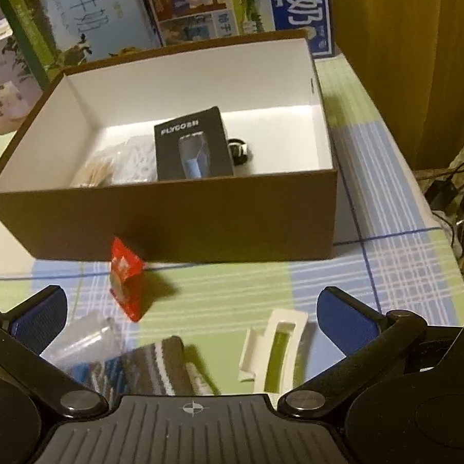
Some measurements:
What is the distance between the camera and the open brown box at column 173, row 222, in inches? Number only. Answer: 13.2
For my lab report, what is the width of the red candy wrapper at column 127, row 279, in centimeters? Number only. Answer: 3.1
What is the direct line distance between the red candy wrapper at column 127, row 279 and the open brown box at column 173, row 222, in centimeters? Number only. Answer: 6.6
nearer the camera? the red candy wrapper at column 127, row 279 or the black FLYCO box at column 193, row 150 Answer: red candy wrapper
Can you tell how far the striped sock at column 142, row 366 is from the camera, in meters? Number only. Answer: 0.295
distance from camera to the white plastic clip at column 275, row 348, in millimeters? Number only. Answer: 285
